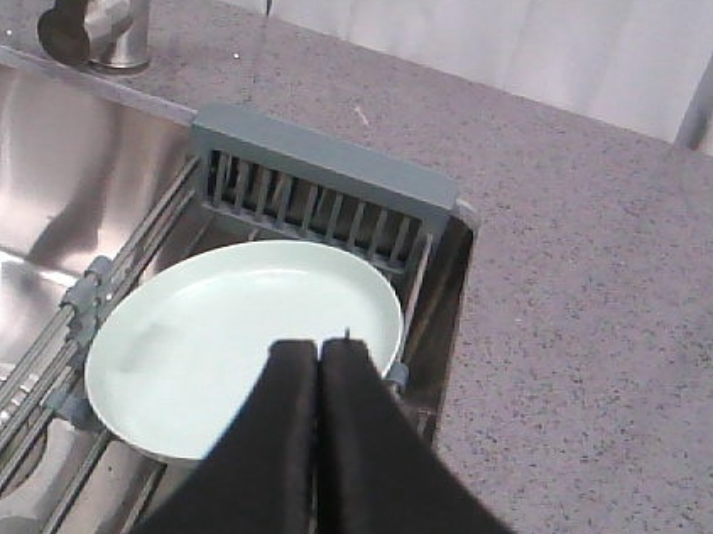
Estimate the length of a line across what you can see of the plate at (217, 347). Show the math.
Real size ≈ 18.0 cm
Edge pixels: (94, 405), (378, 272)
Apparent size = √((378 − 94)² + (405 − 272)²) = 314 px
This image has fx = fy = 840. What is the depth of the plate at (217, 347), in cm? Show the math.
Depth = focal length × real size / apparent size = 840 × 18.0 / 314 = 48.2 cm
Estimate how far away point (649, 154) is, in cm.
67.3
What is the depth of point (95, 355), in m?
0.48
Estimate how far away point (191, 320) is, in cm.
52.5
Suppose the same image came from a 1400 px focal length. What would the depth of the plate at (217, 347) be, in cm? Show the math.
Depth = focal length × real size / apparent size = 1400 × 18.0 / 314 = 80.3 cm
